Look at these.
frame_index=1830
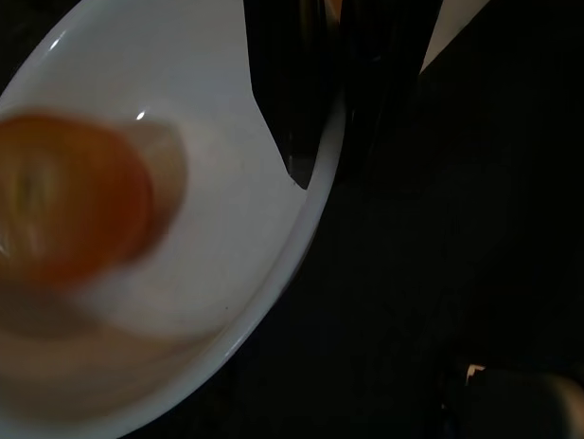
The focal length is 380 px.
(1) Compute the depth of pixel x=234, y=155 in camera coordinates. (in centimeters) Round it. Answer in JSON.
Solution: {"value_cm": 14}
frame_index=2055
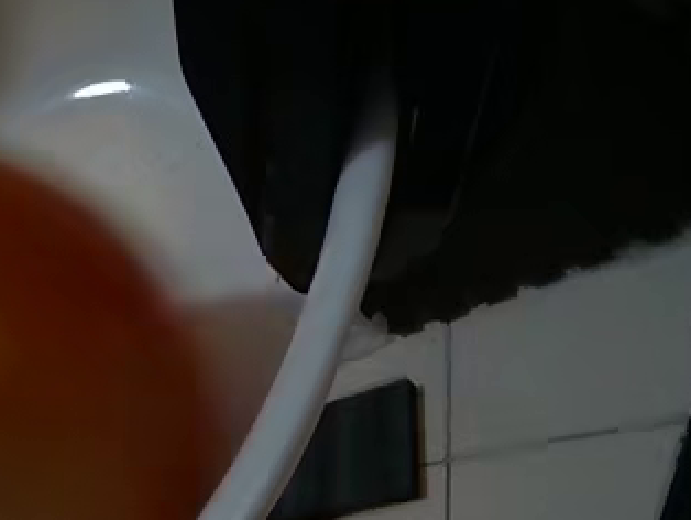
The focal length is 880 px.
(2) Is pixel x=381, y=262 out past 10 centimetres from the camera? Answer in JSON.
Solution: {"value": false}
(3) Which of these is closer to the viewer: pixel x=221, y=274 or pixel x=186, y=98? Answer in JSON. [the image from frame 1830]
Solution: {"value": "pixel x=221, y=274"}
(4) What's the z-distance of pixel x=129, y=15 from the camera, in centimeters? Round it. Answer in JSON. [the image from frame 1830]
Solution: {"value_cm": 15}
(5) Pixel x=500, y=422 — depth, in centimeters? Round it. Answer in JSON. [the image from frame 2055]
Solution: {"value_cm": 90}
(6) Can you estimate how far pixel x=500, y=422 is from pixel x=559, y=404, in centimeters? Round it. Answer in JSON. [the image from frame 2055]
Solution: {"value_cm": 6}
